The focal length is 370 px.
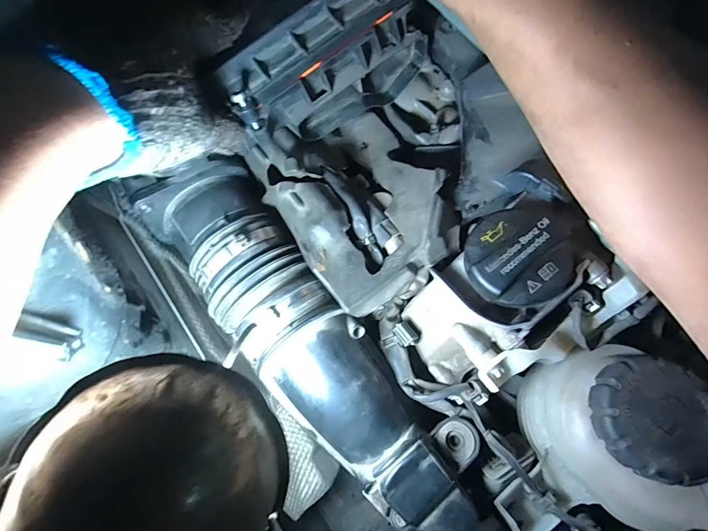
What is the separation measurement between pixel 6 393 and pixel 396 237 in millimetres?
242

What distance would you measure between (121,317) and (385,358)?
0.180 m

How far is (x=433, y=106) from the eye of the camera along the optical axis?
32.6 centimetres

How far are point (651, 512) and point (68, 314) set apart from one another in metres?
0.358

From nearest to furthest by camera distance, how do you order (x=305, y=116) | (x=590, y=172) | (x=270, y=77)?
(x=590, y=172)
(x=270, y=77)
(x=305, y=116)

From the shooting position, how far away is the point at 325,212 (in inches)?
10.01

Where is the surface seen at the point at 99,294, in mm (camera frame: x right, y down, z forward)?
(-156, 18, 229)

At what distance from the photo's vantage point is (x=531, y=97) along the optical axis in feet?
0.684

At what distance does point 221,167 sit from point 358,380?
177 mm

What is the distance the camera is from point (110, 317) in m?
0.233

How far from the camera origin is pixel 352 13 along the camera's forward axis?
249 millimetres

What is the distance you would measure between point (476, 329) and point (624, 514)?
0.471 feet

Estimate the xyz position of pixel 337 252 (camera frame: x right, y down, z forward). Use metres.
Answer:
(-0.011, -0.009, 0.257)

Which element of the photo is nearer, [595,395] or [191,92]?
[191,92]

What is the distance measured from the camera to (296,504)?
1.247 feet

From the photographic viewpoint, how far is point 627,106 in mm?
172

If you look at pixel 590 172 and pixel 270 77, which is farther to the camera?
pixel 270 77

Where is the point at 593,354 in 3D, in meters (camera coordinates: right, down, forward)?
(0.165, 0.061, 0.257)

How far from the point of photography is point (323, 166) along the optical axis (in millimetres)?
277

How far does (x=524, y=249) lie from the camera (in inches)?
8.56

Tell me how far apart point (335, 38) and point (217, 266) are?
6.69 inches

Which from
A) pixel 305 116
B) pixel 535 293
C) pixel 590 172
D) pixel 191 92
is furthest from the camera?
pixel 305 116

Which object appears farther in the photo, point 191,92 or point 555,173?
point 555,173
